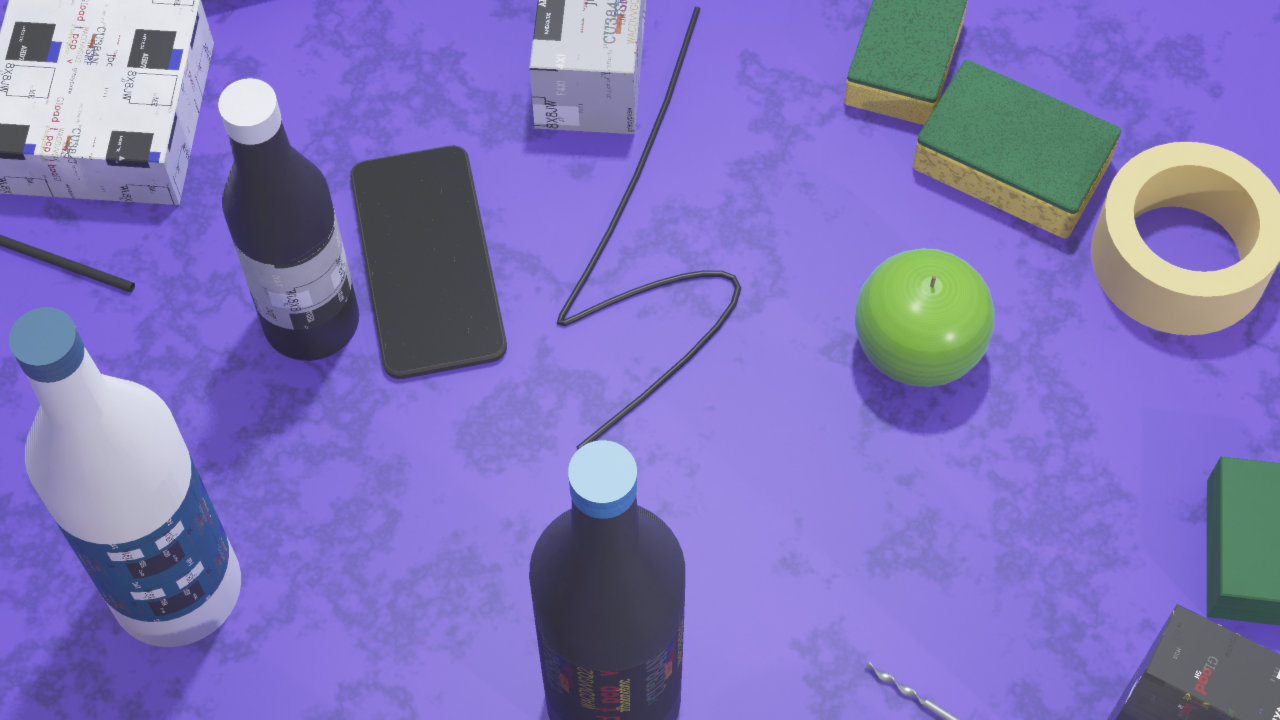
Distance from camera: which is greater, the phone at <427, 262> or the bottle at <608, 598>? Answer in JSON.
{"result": "phone"}
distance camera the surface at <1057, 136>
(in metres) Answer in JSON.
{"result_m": 1.32}
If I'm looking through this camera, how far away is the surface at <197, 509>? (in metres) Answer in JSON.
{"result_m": 1.10}
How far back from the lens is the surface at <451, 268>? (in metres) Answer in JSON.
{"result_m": 1.31}
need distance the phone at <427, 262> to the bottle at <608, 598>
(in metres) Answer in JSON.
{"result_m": 0.39}
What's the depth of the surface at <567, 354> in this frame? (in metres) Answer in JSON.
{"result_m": 1.29}
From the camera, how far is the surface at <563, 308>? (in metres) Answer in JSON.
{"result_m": 1.30}
